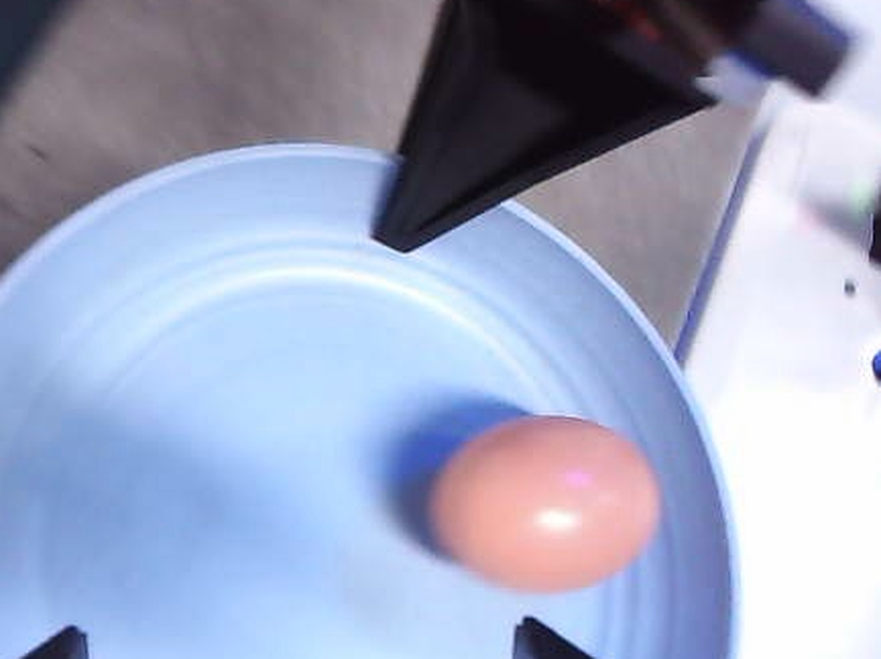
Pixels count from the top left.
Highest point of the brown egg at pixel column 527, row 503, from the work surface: 14 centimetres
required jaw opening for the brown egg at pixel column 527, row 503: 5 centimetres
